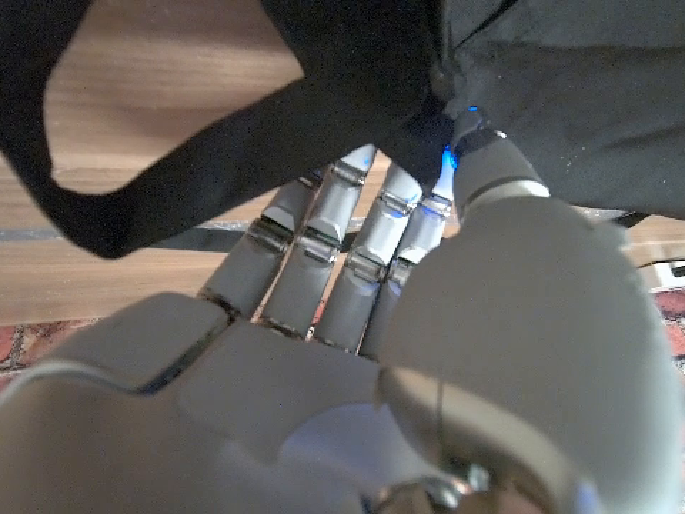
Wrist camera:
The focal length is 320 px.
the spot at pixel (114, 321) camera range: 65 mm
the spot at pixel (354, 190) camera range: 117 mm
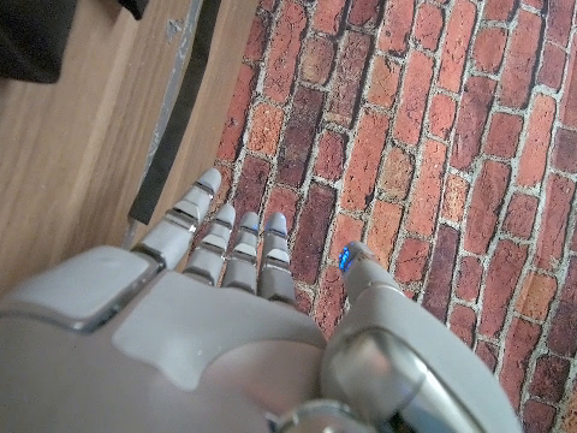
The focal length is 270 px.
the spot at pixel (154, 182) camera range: 230 mm
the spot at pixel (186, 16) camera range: 238 mm
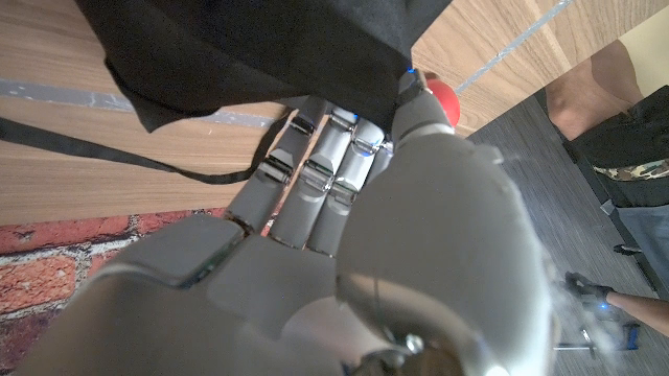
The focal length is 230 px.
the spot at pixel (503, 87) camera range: 406 mm
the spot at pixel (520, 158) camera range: 1452 mm
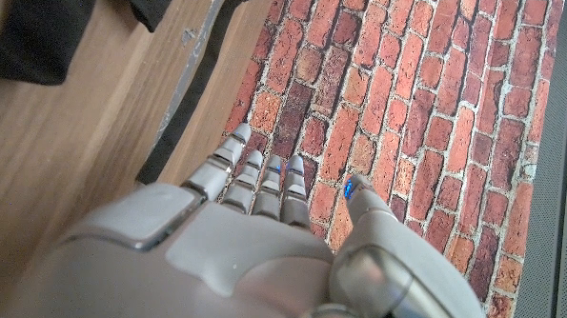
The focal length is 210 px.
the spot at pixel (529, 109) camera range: 602 mm
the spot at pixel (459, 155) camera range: 590 mm
